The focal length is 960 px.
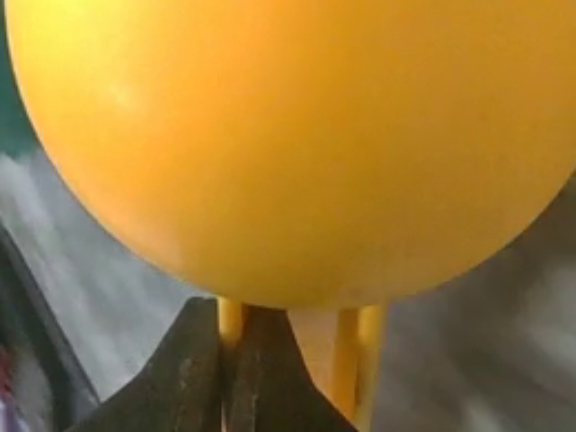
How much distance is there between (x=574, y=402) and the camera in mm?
129

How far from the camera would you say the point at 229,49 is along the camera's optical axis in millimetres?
75

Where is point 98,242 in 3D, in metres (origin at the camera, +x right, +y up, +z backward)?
(-0.064, -0.009, -0.323)

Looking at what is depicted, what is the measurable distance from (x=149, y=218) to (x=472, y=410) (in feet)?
0.267

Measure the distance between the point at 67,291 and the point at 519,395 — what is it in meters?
0.270

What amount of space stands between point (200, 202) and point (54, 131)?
0.061 ft

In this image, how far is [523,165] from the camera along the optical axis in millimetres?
83

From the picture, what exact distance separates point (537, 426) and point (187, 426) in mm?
64

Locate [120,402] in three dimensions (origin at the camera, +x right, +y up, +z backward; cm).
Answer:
(-1.7, -1.9, -10.0)

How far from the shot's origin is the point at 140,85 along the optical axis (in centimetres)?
8.0

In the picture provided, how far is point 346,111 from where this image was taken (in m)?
0.075

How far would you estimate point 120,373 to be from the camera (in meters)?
0.337

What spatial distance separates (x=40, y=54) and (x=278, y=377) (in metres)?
0.045

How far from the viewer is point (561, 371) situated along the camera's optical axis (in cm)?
13.0

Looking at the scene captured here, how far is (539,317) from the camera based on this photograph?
0.132 metres

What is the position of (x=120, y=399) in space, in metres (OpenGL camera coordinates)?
(-0.018, -0.019, -0.101)

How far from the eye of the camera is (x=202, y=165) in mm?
80
